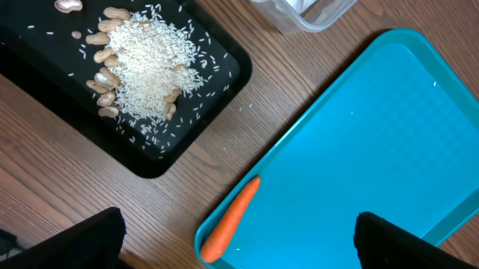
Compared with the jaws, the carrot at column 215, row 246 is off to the left.
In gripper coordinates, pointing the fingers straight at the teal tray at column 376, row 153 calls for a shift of 7.6 inches to the right and 4.0 inches down.
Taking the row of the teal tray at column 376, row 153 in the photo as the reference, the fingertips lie below it.
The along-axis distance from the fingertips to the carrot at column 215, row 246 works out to 6.0 inches.
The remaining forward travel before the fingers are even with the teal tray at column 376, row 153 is 8.8 inches.
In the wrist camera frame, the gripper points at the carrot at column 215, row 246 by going down.
